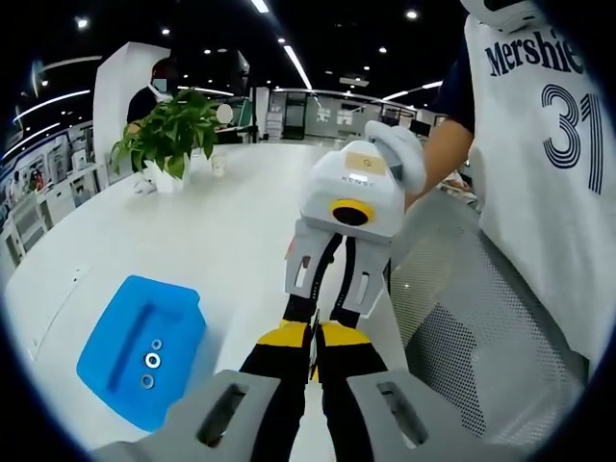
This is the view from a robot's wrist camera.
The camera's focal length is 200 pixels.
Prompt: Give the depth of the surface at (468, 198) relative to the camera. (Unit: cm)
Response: Measured from the camera, the surface at (468, 198) is 162.5 centimeters away.

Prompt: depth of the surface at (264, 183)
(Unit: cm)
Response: From the viewpoint of this photo, the surface at (264, 183) is 66.9 centimeters away.

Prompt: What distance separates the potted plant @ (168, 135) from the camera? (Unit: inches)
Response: The distance between the lens and the potted plant @ (168, 135) is 15.2 inches.

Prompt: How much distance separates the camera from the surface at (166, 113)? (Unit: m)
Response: The distance between the lens and the surface at (166, 113) is 0.434 meters.

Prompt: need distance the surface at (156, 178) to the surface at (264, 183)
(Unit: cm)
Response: Taking depth into account, the surface at (156, 178) and the surface at (264, 183) are 39.4 centimeters apart.

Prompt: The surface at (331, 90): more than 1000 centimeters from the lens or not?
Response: Nope.

